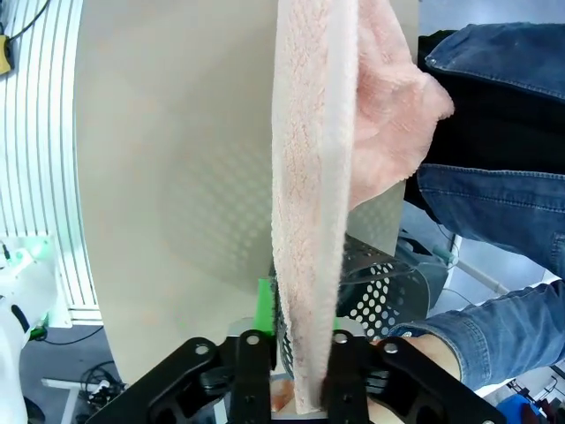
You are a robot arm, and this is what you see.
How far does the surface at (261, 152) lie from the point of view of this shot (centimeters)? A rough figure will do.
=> 51 centimeters
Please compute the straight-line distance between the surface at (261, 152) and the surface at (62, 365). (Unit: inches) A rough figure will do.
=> 75 inches
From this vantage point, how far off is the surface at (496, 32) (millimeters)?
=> 367 millimeters
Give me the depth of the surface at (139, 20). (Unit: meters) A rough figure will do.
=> 0.39 meters
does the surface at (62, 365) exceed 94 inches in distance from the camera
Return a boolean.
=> false
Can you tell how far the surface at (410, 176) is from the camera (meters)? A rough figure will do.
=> 0.58 meters
